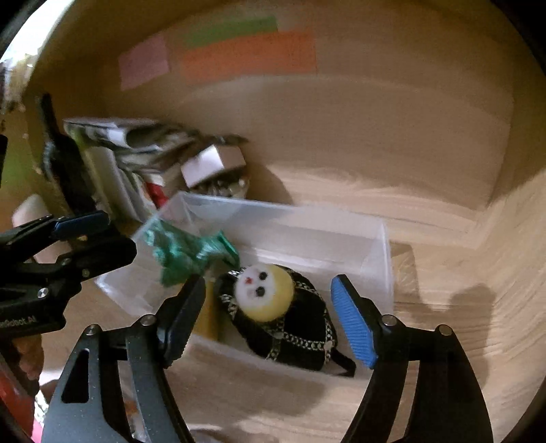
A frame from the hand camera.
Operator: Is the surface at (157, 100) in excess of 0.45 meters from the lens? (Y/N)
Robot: N.
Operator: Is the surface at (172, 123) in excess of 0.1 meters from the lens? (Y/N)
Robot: Y.
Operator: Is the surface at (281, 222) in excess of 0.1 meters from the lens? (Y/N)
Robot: Y.
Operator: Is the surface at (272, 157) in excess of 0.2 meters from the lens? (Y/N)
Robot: Y.
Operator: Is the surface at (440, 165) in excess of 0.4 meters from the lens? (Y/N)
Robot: N.
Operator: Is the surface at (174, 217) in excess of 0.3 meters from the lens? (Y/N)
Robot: N.
